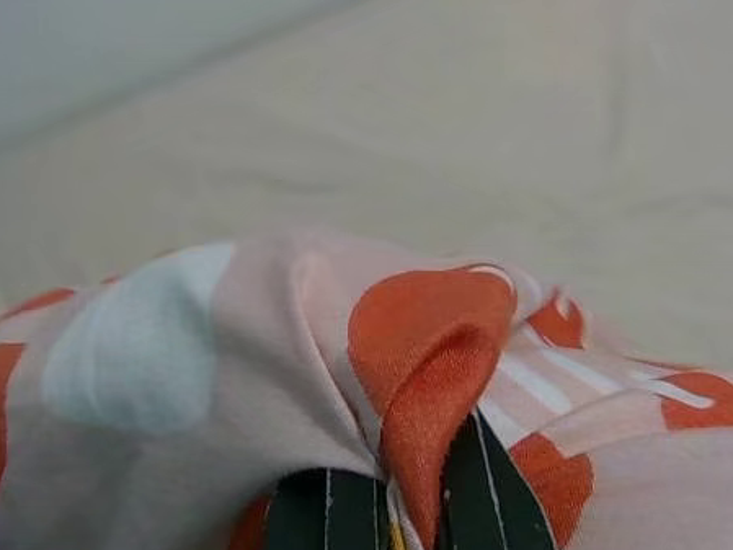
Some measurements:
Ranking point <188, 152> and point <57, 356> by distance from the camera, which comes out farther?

point <188, 152>

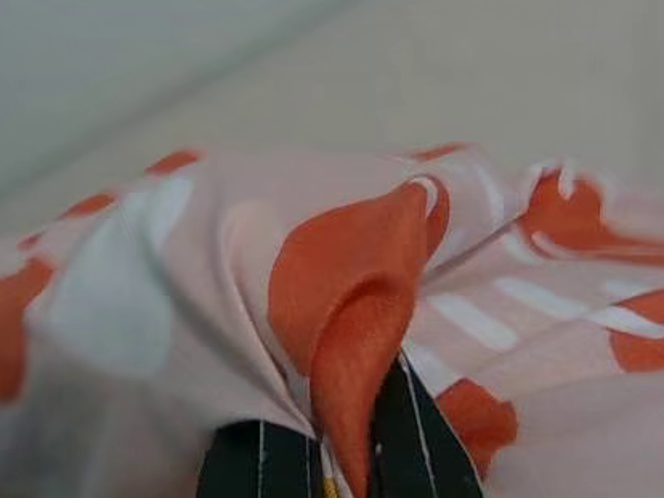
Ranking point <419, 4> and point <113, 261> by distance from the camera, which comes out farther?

point <419, 4>

